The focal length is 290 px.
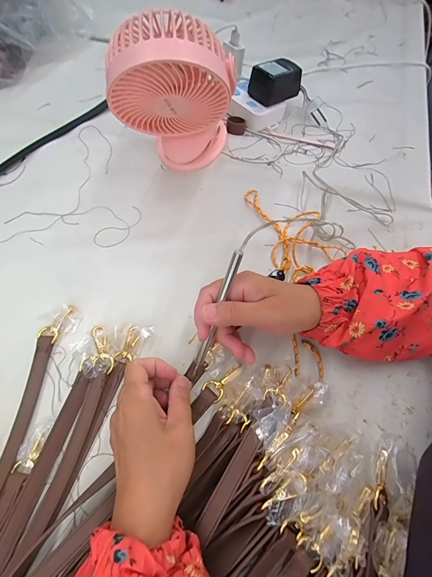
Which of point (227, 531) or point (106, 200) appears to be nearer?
point (227, 531)

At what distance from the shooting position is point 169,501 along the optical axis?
0.205m

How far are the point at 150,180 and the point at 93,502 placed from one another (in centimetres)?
39.1

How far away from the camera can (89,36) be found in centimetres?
58.7

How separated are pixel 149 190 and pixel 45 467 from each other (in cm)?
35.0

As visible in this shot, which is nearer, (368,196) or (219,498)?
(219,498)

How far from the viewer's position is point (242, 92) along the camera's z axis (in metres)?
0.480

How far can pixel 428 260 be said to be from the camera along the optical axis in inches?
11.55

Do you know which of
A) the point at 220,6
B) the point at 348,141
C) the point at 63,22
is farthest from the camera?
the point at 220,6

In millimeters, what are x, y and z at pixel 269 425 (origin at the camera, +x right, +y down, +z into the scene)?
(47, 121, 259)

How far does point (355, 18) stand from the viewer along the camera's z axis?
25.37 inches

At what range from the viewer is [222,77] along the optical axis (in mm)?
309

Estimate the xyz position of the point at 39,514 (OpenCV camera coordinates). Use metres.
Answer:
(-0.155, 0.198, 0.259)

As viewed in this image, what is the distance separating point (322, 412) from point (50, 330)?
305 mm

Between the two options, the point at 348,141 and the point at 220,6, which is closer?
the point at 348,141

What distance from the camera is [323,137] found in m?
0.478

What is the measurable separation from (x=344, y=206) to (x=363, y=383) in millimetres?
242

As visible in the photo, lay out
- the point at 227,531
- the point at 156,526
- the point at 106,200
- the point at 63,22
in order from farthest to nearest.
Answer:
the point at 63,22, the point at 106,200, the point at 227,531, the point at 156,526

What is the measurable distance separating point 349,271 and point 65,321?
0.306 metres

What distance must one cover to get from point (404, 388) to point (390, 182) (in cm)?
29.1

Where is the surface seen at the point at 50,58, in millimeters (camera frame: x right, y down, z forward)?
(-305, -424, 543)

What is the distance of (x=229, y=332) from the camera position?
287 mm

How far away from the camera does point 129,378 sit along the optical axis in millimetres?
252
